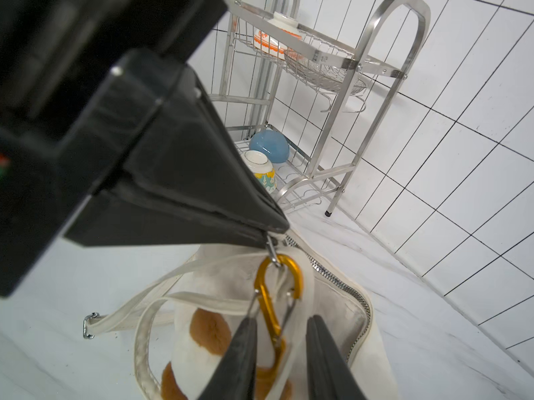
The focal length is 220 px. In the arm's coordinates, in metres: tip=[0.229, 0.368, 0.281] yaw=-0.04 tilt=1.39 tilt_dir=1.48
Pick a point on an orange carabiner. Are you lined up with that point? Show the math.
Orange carabiner: at (263, 374)
Going straight down, the gripper lands at: (283, 329)
Offset right in the image ~ -0.005 m
Offset up in the image ~ -0.012 m
Image right, in the arm's axes = (cos(yaw), sin(yaw)) = (cos(-0.04), sin(-0.04)) = (0.999, -0.040)
Image up, in the arm's axes = (-sin(yaw), cos(yaw)) = (0.040, 0.999)
Move = offset right * image right + offset up * image up = -0.005 * (0.999, -0.040) + (-0.012) * (0.040, 0.999) = (-0.005, -0.012) m
Goal = tip + move = (0.229, 0.368) + (-0.005, -0.012) = (0.224, 0.356) m
Length of the move = sqrt((-0.005)**2 + (-0.012)**2) = 0.013 m
Lined up (within 0.02 m)? 0.013 < 0.02, so yes
